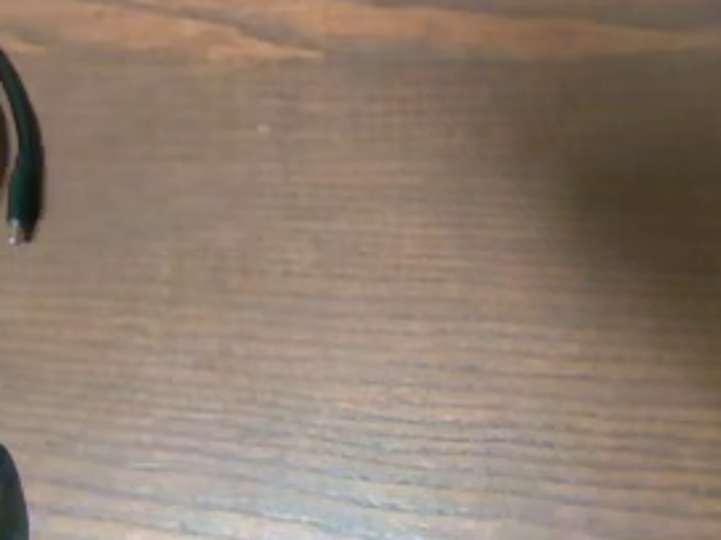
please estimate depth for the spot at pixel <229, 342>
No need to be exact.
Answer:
29 cm
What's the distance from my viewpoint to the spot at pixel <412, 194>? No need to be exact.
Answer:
28 cm
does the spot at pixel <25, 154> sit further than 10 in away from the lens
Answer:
yes
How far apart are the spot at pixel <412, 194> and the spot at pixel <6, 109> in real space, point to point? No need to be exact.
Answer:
15 cm
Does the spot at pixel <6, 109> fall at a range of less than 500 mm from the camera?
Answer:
yes
